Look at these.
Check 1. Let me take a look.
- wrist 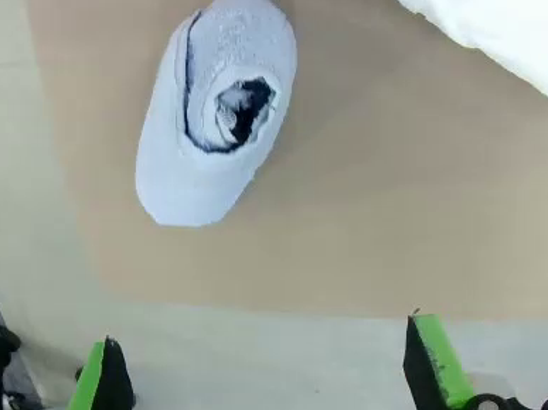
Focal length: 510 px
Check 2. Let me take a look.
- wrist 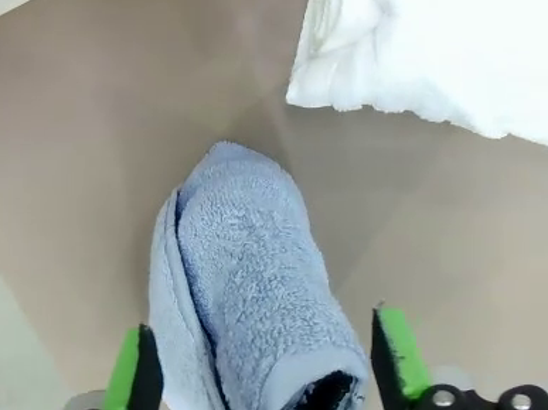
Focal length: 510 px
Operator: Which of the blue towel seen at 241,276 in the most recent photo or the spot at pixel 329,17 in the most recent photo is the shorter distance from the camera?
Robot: blue towel seen at 241,276 in the most recent photo
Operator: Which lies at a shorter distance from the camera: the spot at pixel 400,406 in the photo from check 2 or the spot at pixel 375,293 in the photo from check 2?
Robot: spot at pixel 400,406 in the photo from check 2
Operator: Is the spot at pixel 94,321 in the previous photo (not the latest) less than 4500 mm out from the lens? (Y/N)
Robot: Y
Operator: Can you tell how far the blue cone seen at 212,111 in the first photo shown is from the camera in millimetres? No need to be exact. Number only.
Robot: 178
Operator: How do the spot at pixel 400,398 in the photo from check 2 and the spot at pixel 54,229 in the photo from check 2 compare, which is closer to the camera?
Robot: spot at pixel 400,398 in the photo from check 2
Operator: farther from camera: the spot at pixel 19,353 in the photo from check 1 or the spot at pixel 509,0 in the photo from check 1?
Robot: spot at pixel 19,353 in the photo from check 1
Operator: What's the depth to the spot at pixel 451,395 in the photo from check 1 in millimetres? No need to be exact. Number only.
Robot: 103
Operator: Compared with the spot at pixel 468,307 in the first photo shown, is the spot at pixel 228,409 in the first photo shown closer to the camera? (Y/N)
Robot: N
